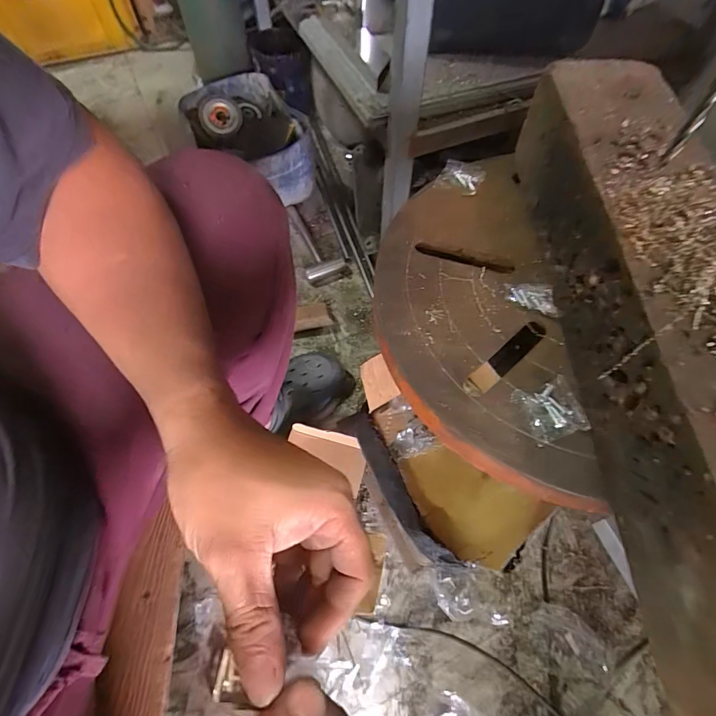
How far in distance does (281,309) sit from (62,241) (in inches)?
8.68

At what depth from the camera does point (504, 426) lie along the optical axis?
25.4cm

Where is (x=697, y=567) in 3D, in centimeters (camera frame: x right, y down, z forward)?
(14.1, 8.7, 17.0)

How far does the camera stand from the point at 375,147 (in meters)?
1.08

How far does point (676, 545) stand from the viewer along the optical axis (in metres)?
0.18

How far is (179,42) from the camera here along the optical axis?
1461 millimetres

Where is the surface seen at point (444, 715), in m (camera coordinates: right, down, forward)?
(0.124, 0.517, 0.592)

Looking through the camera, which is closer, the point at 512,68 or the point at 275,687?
the point at 275,687

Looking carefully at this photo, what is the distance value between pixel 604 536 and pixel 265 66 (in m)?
1.34

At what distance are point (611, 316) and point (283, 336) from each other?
1.201 feet

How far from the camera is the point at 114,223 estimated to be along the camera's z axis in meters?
0.27

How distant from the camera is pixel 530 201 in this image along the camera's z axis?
328mm

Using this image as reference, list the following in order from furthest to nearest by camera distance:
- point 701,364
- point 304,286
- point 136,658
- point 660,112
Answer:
point 304,286, point 136,658, point 660,112, point 701,364

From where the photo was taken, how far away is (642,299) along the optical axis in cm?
20.2

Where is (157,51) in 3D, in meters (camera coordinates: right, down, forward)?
(-0.726, -1.108, 1.482)

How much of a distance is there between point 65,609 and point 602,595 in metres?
0.74

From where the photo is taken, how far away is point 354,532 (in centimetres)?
22.6

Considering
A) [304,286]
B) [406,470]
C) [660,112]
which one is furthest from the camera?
[304,286]

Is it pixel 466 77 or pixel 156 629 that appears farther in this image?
pixel 466 77

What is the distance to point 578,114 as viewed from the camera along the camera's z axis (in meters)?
0.27

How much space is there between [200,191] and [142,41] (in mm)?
1677

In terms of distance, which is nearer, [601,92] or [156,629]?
[601,92]

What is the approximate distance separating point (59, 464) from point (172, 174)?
250 millimetres
